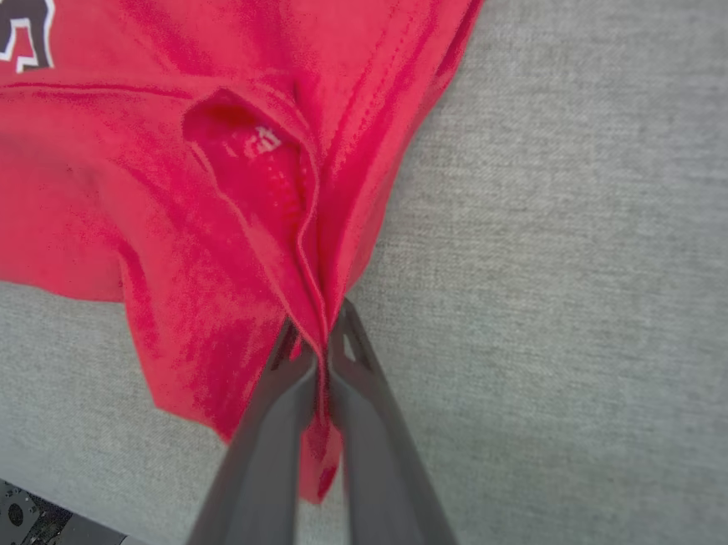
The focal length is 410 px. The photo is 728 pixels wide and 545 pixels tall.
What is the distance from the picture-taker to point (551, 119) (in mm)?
109

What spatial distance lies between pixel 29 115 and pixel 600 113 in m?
0.178

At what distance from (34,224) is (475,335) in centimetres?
15.7

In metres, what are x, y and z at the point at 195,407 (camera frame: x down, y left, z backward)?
(0.043, 0.053, -0.125)

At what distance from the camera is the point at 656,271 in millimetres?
107

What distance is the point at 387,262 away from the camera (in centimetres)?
11.8

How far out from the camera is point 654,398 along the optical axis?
109 millimetres

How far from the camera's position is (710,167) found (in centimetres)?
10.5

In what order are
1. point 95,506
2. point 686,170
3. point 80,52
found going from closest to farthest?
point 686,170 → point 80,52 → point 95,506

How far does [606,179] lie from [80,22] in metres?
0.171

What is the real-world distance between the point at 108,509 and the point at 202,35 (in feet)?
0.581

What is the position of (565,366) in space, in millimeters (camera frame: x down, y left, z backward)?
(24, -51, -112)

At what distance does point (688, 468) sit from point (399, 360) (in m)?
0.074

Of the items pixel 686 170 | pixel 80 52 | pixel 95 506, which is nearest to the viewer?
pixel 686 170

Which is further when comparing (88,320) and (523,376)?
(88,320)

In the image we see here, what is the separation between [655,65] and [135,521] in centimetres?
21.7

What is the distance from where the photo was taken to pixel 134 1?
122mm

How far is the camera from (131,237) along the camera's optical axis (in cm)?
12.3

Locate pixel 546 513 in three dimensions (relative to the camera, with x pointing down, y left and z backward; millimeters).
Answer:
(64, -48, -115)

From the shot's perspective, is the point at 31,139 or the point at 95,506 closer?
the point at 31,139

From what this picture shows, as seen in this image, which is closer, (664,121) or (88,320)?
(664,121)

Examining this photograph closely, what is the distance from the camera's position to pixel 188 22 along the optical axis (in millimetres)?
120

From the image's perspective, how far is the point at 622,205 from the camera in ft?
0.353
